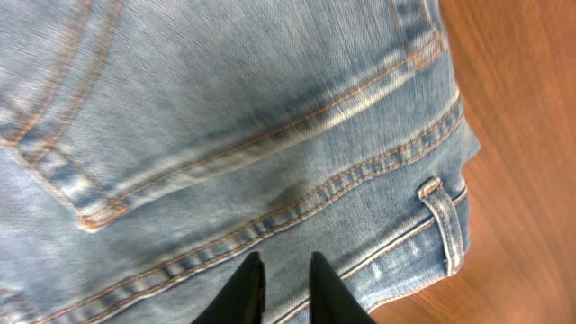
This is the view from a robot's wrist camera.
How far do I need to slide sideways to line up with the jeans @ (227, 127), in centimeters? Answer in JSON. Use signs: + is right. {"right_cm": -2.9}
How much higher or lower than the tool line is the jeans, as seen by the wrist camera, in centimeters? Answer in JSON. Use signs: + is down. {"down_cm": -2.5}
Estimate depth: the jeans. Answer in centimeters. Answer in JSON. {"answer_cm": 14.2}
